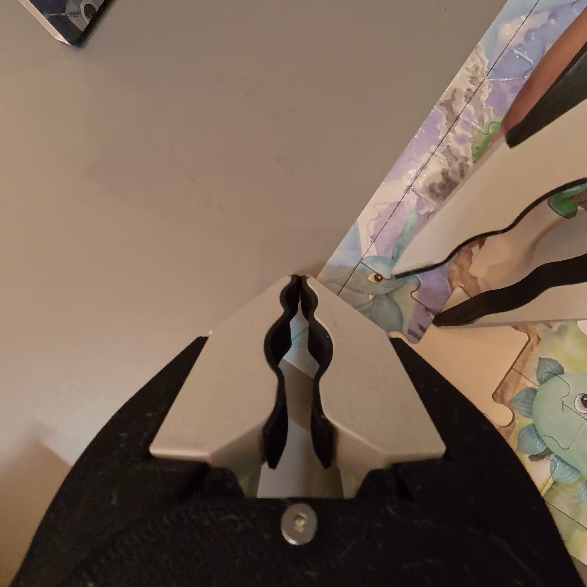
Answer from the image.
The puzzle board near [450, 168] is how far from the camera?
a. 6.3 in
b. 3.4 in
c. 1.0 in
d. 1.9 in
a
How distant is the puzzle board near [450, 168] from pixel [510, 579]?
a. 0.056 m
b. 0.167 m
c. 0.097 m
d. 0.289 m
b
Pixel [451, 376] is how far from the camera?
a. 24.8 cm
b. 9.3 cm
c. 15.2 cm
c
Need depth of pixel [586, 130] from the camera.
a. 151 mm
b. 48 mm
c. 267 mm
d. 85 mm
d
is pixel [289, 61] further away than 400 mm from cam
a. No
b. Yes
a
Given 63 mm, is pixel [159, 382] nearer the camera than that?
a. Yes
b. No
b
